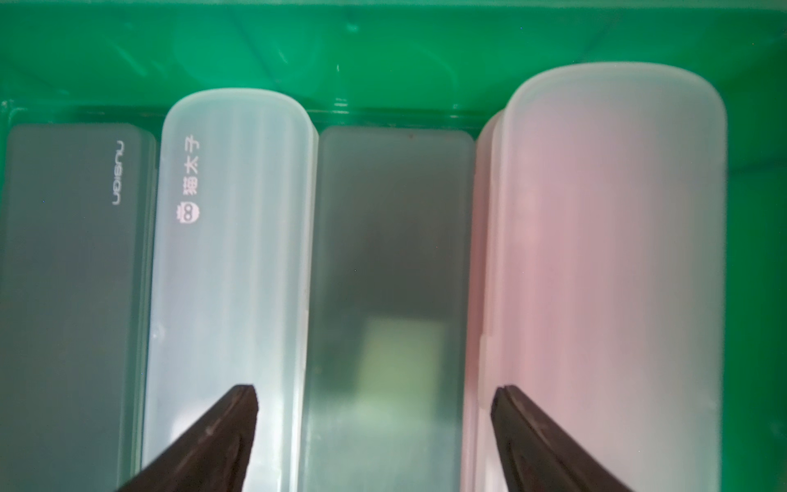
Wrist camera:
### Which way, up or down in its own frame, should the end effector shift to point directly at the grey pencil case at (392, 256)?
up

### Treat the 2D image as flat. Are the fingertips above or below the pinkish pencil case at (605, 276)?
Below.

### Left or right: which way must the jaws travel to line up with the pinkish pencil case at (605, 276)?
right

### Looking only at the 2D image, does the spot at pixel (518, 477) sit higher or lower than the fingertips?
Lower.

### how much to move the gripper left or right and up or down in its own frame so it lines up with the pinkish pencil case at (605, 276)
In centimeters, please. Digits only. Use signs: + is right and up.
[8.2, 3.2]

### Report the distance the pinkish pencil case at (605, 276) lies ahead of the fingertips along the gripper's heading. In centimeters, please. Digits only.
2.6

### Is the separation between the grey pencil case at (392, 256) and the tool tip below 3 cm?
No.

